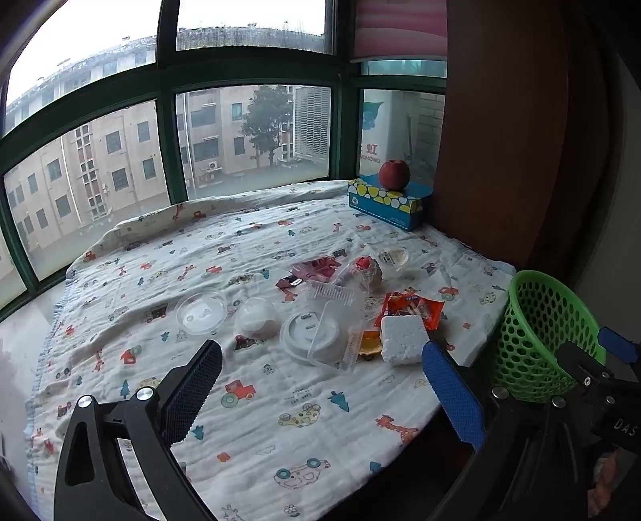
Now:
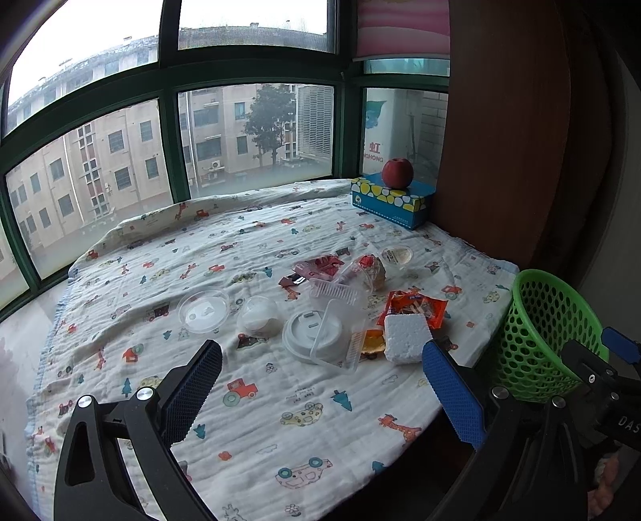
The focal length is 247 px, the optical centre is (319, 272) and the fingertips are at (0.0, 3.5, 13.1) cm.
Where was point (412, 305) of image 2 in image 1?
[409, 306]
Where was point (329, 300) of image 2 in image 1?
[326, 301]
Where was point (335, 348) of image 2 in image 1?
[332, 349]
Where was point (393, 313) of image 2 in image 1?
[389, 314]
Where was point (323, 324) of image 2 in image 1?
[320, 325]
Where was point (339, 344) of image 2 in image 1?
[336, 346]
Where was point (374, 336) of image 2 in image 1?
[371, 338]
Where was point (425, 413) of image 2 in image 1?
[422, 413]
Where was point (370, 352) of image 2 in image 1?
[367, 353]
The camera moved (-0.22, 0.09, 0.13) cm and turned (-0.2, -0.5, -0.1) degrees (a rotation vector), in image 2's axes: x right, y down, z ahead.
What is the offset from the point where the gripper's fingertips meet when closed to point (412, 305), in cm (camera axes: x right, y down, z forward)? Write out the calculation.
Same point in image 1: (409, 306)
Lens distortion: small
With the camera's turn undone = (409, 306) rotated by (0.2, 0.5, 0.1) degrees = (411, 305)
Disparity in x = 411 - 412 = -1 px, too small to triangulate
Estimated depth ~ 35.0 cm
Right of the camera ~ 13.9 cm
Down from the camera ~ 4.9 cm
Offset = (right, down, depth) - fingertips = (13.9, 4.9, 35.0) - (0.0, 3.5, 13.1) = (13.9, 1.4, 21.9) cm
Between the fingers? no
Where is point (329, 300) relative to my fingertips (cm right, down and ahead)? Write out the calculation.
Same point in image 1: (326, 301)
Lens distortion: small
With the camera's turn undone = (326, 301) rotated by (0.2, 0.5, 0.1) degrees = (328, 300)
Disparity in x = 328 - 329 = -1 px, too small to triangulate
Estimated depth ~ 35.1 cm
Right of the camera = (x - centre x) * depth / focal length = (329 - 319) * 35.1 / 247 = 1.4 cm
Down from the camera = (y - centre y) * depth / focal length = (300 - 272) * 35.1 / 247 = 4.0 cm
Offset = (right, down, depth) - fingertips = (1.4, 4.0, 35.1) - (0.0, 3.5, 13.1) = (1.4, 0.5, 22.0) cm
Between the fingers? no
